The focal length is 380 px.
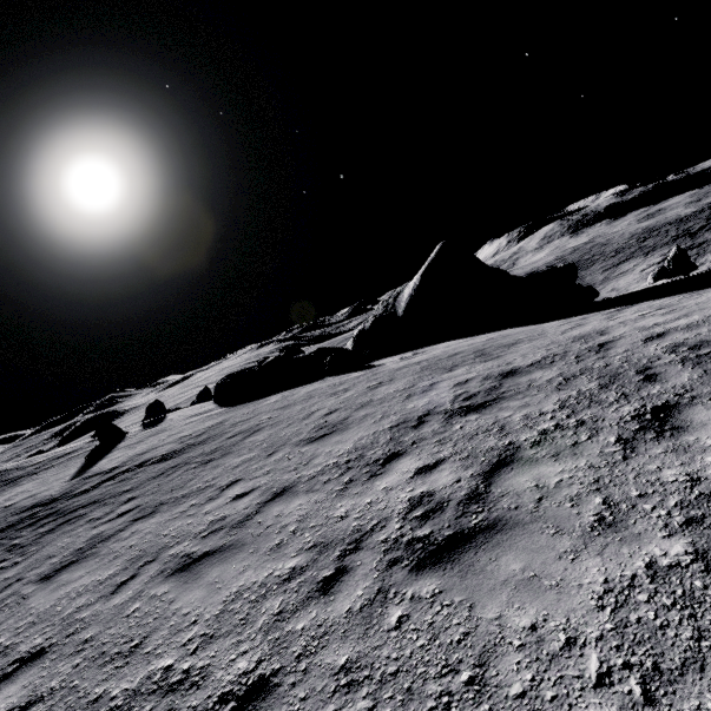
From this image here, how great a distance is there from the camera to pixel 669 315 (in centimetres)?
946

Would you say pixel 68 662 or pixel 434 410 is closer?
pixel 68 662

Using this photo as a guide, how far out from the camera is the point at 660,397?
214 inches

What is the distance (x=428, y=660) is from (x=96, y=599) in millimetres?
5770

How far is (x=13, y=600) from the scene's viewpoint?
23.8ft

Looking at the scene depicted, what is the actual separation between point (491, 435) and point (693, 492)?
2906mm

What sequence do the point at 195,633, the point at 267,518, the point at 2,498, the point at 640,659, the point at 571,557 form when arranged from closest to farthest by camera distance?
the point at 640,659, the point at 571,557, the point at 195,633, the point at 267,518, the point at 2,498

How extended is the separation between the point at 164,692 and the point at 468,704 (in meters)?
3.02

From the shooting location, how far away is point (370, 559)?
4.46 metres

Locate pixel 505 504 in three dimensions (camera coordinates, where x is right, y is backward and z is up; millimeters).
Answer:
(1768, -4474, -1759)

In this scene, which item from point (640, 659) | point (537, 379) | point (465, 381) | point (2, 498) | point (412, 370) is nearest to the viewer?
point (640, 659)

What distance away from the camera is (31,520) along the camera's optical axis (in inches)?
501

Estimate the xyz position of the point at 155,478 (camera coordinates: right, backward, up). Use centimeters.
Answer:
(-629, -1196, -386)

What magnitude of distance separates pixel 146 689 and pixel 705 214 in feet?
246

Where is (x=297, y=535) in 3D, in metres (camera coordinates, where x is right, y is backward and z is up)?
(-0.84, -5.56, -2.64)

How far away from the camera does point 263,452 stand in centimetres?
1029

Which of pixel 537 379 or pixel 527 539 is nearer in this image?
pixel 527 539

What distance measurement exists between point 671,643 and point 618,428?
3.12m

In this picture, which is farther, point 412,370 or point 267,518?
point 412,370

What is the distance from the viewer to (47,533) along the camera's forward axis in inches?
419

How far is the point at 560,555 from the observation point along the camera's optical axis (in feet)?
11.4

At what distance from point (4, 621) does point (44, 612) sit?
0.95 m

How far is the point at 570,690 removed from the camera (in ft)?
8.14
